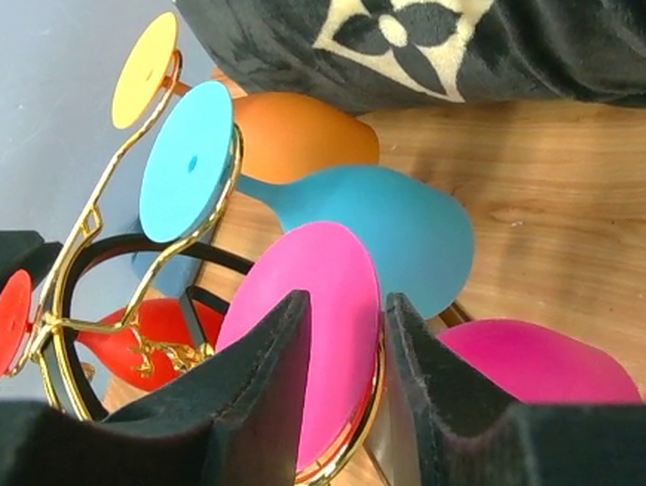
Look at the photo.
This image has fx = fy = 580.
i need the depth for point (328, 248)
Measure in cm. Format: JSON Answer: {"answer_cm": 17}
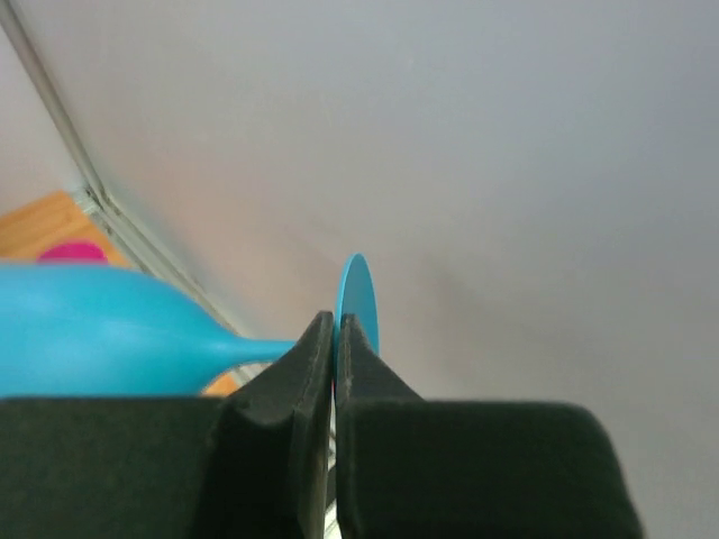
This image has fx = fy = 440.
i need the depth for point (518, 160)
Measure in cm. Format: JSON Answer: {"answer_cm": 21}
